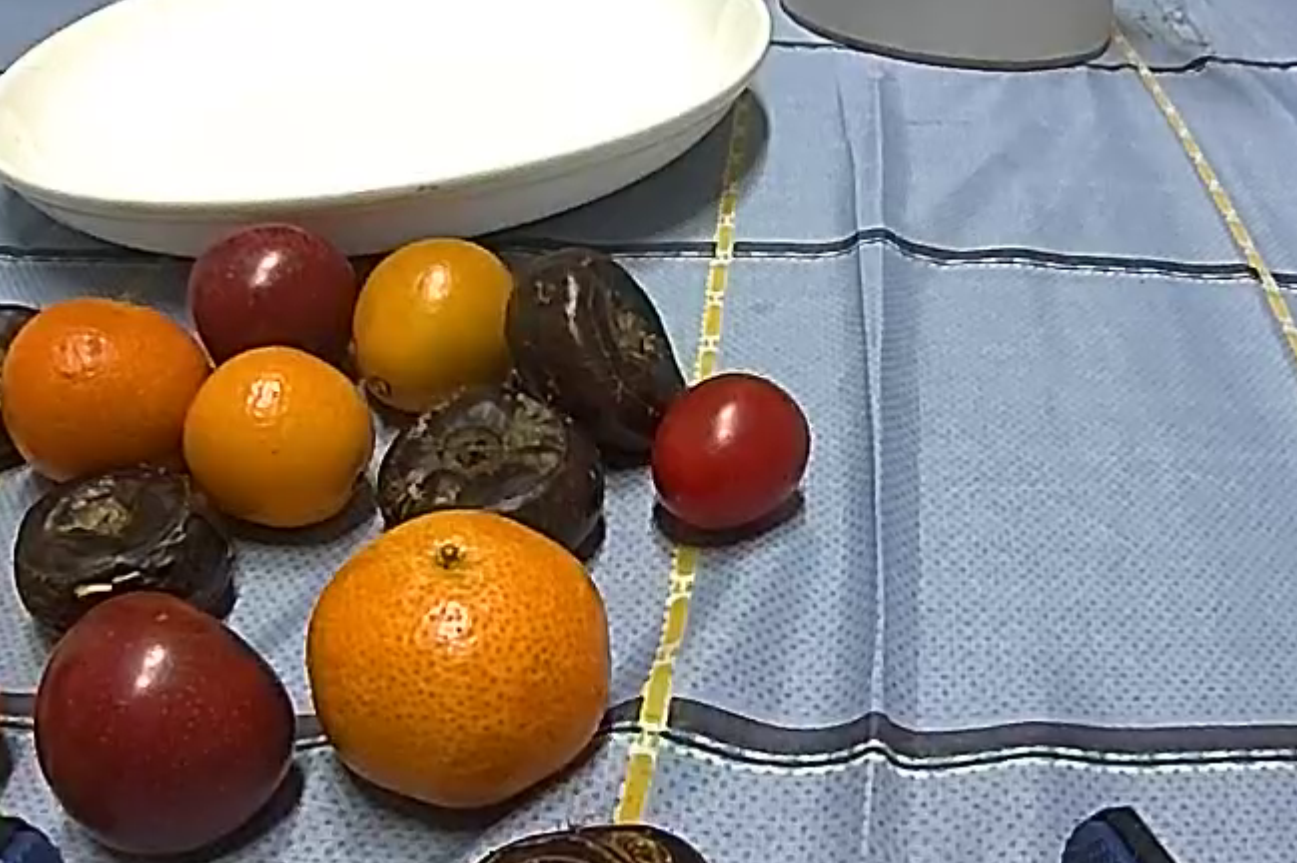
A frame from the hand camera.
How wide is the large orange at (454, 646) from the gripper's point of view? -> Around 4.4 cm
Compute the depth of the large orange at (454, 646) in camera coordinates. -> Around 17.2 cm
Report the depth value at the white plate. -> Around 41.2 cm
